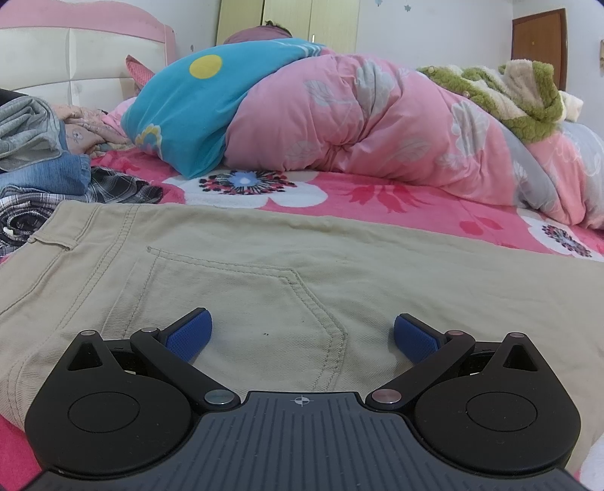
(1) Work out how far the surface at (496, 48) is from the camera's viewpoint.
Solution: ~1.727 metres.
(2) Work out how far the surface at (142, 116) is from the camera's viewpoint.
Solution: ~0.405 metres.
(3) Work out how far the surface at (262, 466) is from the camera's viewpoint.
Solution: ~0.040 metres.
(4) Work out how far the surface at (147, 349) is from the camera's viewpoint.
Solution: ~0.077 metres.
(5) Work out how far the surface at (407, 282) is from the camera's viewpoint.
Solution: ~0.194 metres.
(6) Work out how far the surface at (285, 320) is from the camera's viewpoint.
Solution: ~0.154 metres.
